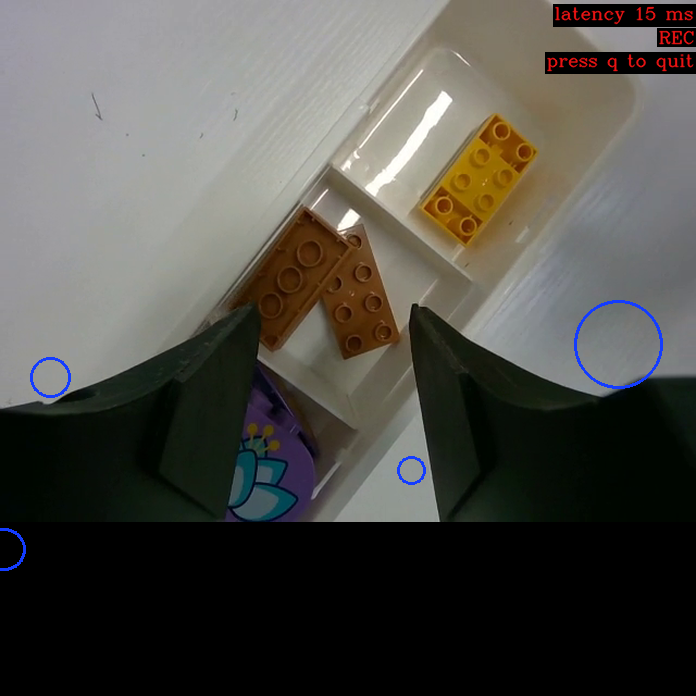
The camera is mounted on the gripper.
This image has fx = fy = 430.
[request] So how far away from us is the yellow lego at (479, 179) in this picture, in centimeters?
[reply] About 21.3 centimetres.
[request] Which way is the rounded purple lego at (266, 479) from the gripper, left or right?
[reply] Left, no doubt.
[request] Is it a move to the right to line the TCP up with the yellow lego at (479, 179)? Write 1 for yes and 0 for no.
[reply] 1
